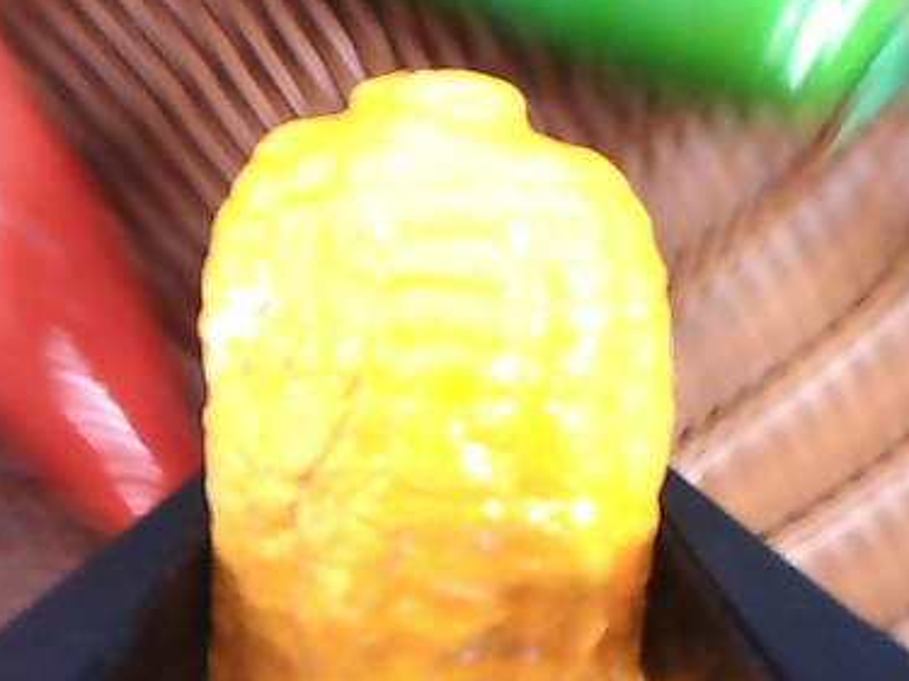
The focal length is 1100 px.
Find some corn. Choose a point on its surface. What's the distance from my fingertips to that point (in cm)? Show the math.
Where the fingertips would meet: at (441, 486), depth ≈ 12.3 cm
Corn: at (432, 328), depth ≈ 8.7 cm
Forward = object depth - fingertip depth = 8.7 - 12.3 = -3.6 cm
Right of the fingertips ≈ -0.1 cm
Down from the fingertips ≈ -2.1 cm
Distance = √(forward² + right² + down²) = √((-3.6)² + (-0.1)² + (-2.1)²) = 4.2 cm
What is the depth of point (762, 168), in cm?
17.1
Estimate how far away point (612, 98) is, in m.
0.172
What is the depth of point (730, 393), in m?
0.175
